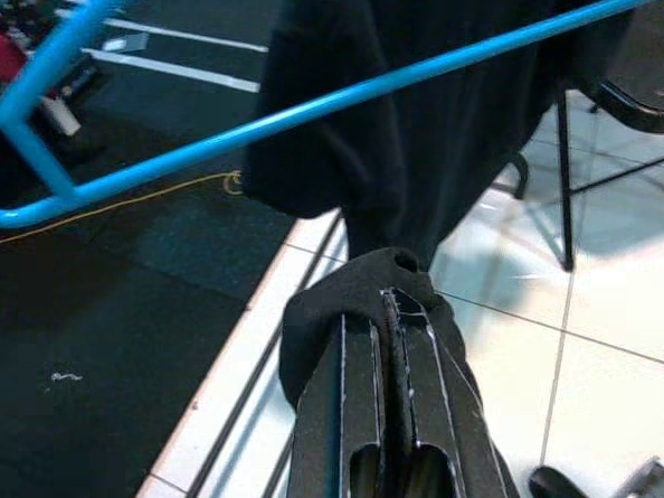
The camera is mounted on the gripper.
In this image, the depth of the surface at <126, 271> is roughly 1.048 m.
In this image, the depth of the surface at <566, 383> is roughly 0.892 m.
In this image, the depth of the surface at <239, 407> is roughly 0.873 m.
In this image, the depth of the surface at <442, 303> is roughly 0.124 m.
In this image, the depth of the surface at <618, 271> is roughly 1.029 m.
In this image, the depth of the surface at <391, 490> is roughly 0.066 m.
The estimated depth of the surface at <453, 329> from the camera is 0.122 m.
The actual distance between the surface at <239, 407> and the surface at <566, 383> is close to 0.649 m.
